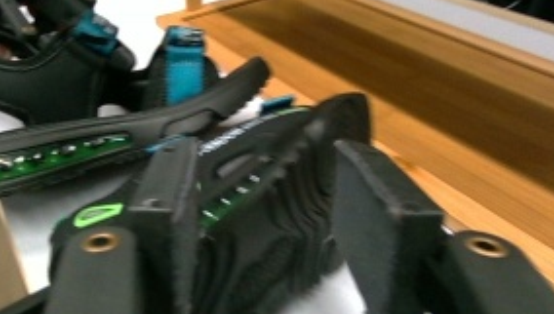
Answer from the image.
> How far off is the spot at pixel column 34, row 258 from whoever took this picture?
21.2 centimeters
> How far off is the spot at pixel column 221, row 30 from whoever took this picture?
42.2 centimeters
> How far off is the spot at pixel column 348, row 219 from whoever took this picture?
9.6 centimeters
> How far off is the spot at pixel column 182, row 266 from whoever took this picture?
7.5 centimeters
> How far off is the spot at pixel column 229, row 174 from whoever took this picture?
16.1 centimeters
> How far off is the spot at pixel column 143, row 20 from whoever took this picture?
44.9 centimeters
